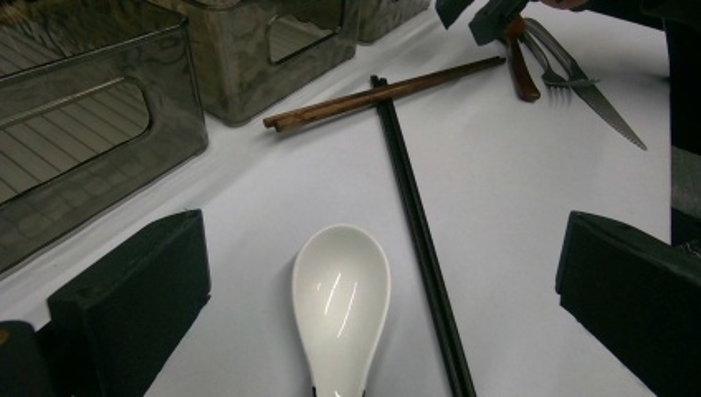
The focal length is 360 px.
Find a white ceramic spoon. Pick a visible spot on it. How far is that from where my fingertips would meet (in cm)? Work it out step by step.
Where the fingertips would meet: at (381, 222), depth ≈ 11.4 cm
White ceramic spoon: at (341, 268), depth ≈ 15.9 cm
Forward = object depth − fingertip depth = 15.9 − 11.4 = 4.5 cm
Right of the fingertips ≈ -1.4 cm
Down from the fingertips ≈ 2.4 cm
Distance = √(forward² + right² + down²) = √(4.5² + (-1.4)² + 2.4²) = 5.3 cm
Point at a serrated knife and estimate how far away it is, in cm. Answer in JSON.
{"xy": [591, 95], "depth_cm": 31.8}
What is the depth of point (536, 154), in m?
0.26
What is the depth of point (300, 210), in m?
0.20
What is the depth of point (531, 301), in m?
0.17
